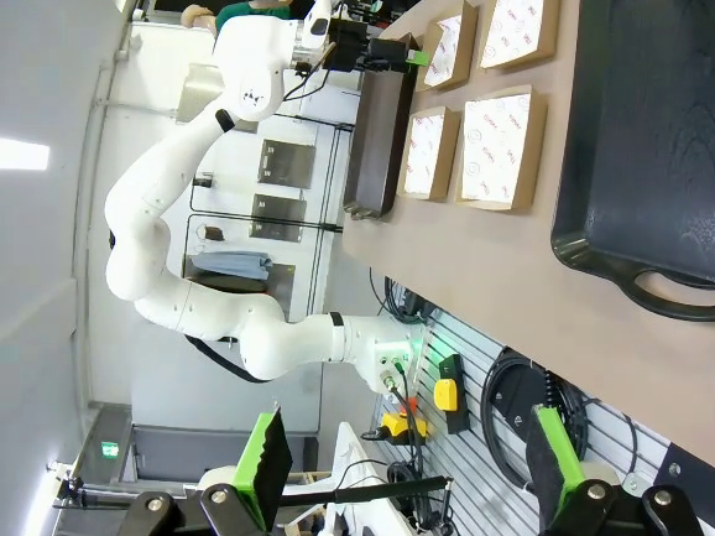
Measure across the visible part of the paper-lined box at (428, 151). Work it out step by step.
Actual size ~ 14.8 cm
Edges: (421, 198), (436, 107)
Size in the image = sqrt((436 - 421)**2 + (198 - 107)**2) = 92 px
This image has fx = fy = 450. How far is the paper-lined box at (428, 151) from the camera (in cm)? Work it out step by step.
Distance = focal length * actual size / size in the image = 450 * 14.8 / 92 = 72.4 cm
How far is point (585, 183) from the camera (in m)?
0.389
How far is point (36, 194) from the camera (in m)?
2.305
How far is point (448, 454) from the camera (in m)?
0.852
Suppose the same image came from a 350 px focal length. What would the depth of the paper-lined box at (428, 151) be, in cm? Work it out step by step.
Distance = focal length * actual size / size in the image = 350 * 14.8 / 92 = 56.3 cm
